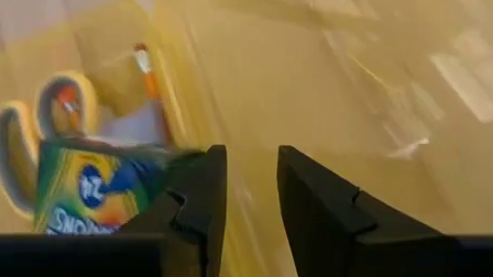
is the green-and-yellow crayon box at x=98, y=189 over 4 centimeters off the gripper axis? Answer: Yes
Is the claw right of the paintbrush at x=145, y=74? Answer: Yes
Which is it for the paintbrush at x=145, y=74 to reach the green-and-yellow crayon box at x=98, y=189: farther from the camera, or closer to it? Answer: Closer
Toward the green-and-yellow crayon box at x=98, y=189, does the paintbrush at x=145, y=74 need to move up or down in the image? Answer: Down
